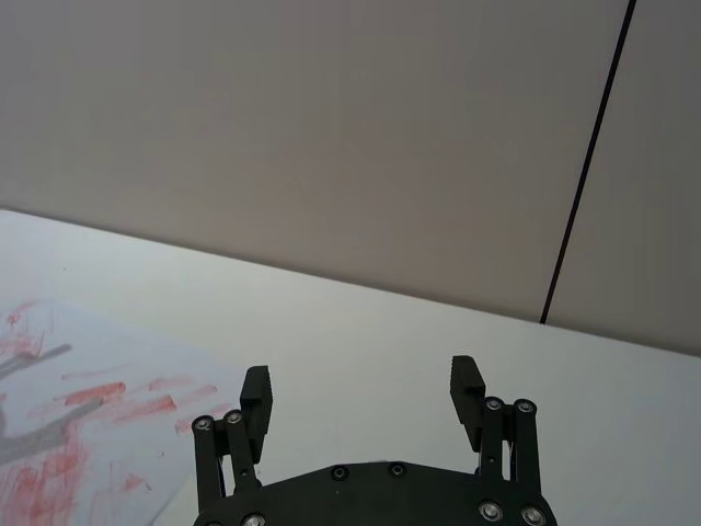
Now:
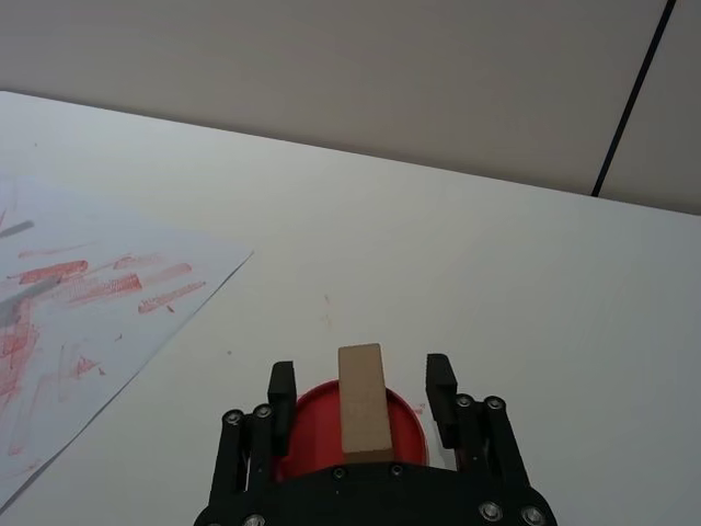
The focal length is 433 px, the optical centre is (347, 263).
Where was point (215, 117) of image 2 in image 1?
[226, 248]
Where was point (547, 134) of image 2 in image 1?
[501, 275]
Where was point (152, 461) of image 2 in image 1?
out of view
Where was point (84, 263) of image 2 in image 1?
[122, 385]
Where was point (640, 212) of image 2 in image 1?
[578, 336]
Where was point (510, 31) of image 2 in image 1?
[469, 204]
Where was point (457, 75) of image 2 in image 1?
[430, 230]
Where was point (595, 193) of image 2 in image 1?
[542, 320]
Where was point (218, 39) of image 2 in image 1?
[237, 191]
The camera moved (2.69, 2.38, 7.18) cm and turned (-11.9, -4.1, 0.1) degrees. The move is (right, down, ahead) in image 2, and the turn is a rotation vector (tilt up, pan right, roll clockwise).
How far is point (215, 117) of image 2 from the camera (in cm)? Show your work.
Match in image 1: (226, 248)
Lens distortion: small
With the camera's turn undone = (226, 248) rotated by (11.9, 4.1, -0.1) degrees = (256, 157)
Parallax in x = 256 − 215 = 41 px
Pixels from centre = 256 − 347 = -91 px
Depth = (focal length × move right − pixels from centre × move ahead) / parallax = (433 × 2.69 − (-91) × 7.18) / 41 = (1164.77 − (-653.38)) / 41 = 1818.15 / 41 = 44.3 cm
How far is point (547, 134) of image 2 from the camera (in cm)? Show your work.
Match in image 1: (501, 275)
Lens distortion: small
With the camera's turn undone = (501, 275) rotated by (11.9, 4.1, -0.1) degrees = (540, 183)
Parallax in y = 183 − 134 = 49 px
Pixels from centre = 183 − 263 = -80 px
Depth = (focal length × move down − pixels from centre × move ahead) / parallax = (433 × 2.38 − (-80) × 7.18) / 49 = (1030.54 − (-574.4)) / 49 = 1604.94 / 49 = 32.8 cm
